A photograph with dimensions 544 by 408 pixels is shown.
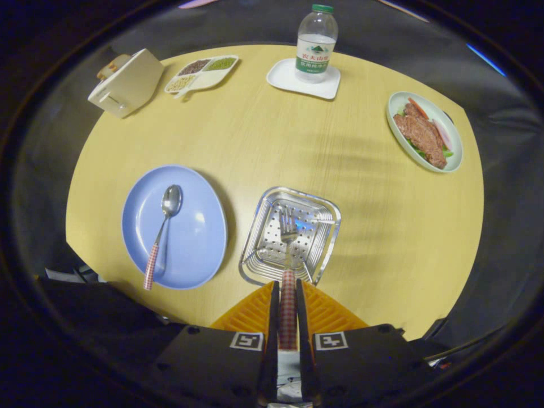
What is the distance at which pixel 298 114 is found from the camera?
281 mm

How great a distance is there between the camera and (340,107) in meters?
0.276

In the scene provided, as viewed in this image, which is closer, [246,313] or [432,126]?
[246,313]

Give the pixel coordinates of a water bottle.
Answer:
(315, 42)

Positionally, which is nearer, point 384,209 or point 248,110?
point 384,209

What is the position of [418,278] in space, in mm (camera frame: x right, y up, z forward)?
(261, -154, 231)

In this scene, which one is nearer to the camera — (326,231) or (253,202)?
(326,231)

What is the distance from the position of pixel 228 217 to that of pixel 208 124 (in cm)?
19.6

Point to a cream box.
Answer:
(126, 81)

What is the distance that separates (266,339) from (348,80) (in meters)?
0.457

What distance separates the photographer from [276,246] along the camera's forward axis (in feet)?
0.839

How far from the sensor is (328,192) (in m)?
0.264

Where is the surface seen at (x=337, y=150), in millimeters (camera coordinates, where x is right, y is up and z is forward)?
(101, 98, 269)

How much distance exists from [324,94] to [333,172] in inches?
6.95

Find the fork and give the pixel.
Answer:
[289, 249]

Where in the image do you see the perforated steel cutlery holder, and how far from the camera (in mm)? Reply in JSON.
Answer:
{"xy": [323, 212], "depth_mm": 251}

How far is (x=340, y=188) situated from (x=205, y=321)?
364 millimetres

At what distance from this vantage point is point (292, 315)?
0.100 m

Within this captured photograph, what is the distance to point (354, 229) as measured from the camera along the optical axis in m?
0.255

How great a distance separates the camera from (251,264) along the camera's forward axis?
26.0 centimetres

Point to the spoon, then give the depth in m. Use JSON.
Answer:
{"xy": [171, 199], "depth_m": 0.273}

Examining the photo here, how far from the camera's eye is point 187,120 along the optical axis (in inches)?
11.80

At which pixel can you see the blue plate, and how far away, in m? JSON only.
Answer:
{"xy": [196, 241], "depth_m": 0.270}
